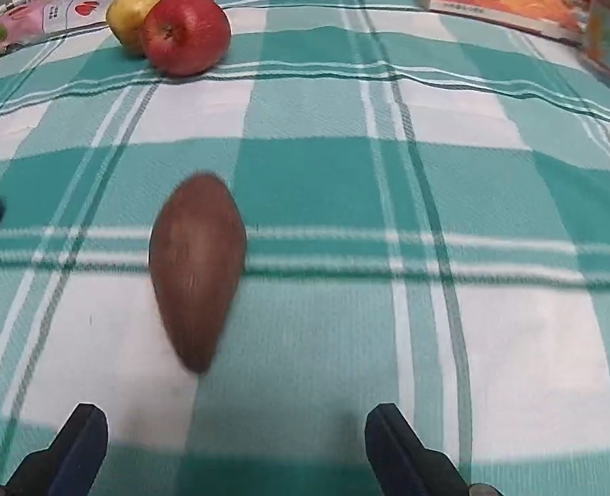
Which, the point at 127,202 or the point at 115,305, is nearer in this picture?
the point at 115,305

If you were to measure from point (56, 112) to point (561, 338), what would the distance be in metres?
0.36

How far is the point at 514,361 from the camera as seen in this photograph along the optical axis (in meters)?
0.15

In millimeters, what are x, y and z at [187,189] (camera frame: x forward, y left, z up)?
(166, 47, 25)

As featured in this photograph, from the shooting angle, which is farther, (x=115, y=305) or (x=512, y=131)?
(x=512, y=131)

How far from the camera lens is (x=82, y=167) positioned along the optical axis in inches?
9.13

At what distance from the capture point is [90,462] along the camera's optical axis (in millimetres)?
85

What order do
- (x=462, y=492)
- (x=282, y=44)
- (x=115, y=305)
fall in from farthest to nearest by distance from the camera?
(x=282, y=44)
(x=115, y=305)
(x=462, y=492)

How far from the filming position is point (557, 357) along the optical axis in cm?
15.3

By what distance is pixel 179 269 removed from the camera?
0.478ft

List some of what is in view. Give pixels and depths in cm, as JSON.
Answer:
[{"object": "long brown pointed fruit", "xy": [199, 267], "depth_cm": 14.6}]

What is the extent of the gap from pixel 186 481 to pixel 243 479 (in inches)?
0.78

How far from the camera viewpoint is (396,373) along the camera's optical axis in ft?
0.49

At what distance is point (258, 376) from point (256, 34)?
316mm

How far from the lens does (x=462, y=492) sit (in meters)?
0.07

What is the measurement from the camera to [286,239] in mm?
191

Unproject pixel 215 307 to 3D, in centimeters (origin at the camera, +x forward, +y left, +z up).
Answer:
(14.7, 3.2, -2.1)

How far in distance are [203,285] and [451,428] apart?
0.10 meters
